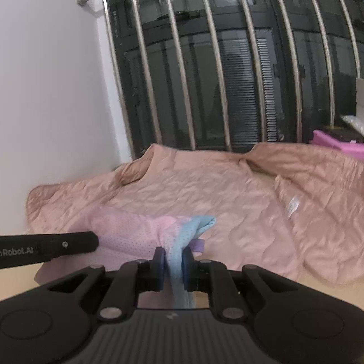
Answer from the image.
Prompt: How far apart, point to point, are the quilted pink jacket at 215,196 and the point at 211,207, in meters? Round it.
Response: 0.06m

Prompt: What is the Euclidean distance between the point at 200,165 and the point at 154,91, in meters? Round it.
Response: 0.34m

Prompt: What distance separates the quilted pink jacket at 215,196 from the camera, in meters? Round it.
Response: 0.52m

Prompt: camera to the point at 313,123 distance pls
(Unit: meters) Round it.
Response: 0.62m

